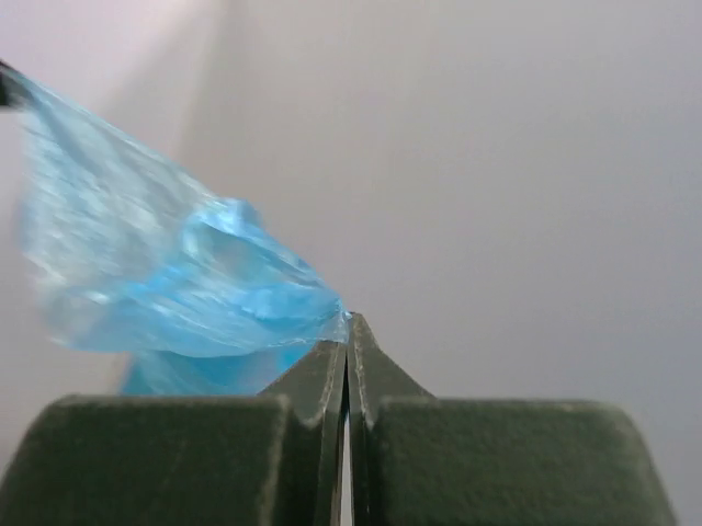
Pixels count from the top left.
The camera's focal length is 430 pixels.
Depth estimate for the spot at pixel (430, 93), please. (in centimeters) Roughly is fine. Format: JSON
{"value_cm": 55}

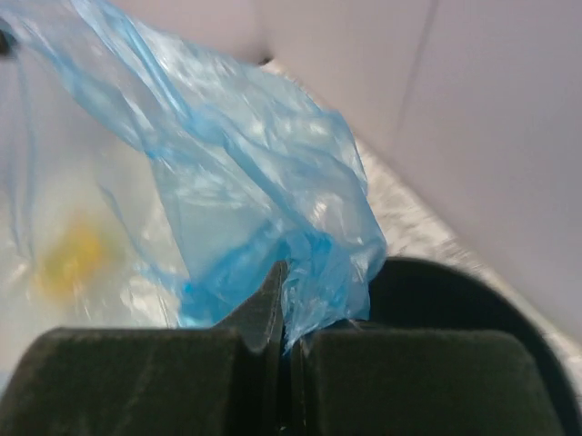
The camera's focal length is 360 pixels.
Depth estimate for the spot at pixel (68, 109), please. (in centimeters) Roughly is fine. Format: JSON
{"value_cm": 64}

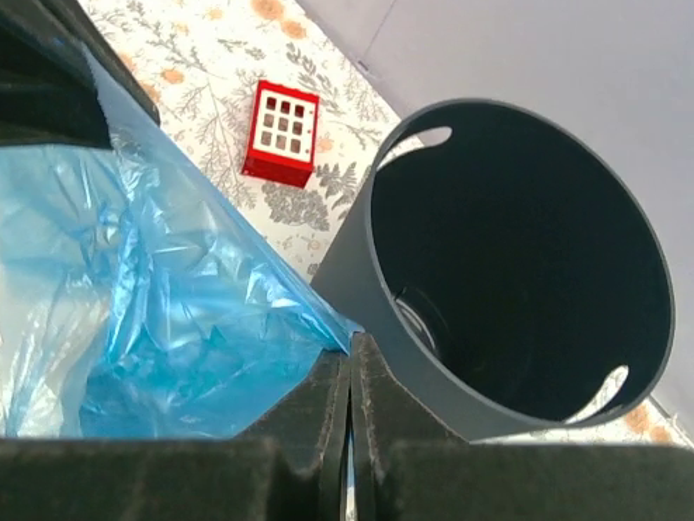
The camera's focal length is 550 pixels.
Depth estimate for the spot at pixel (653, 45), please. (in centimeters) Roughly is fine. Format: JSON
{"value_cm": 44}

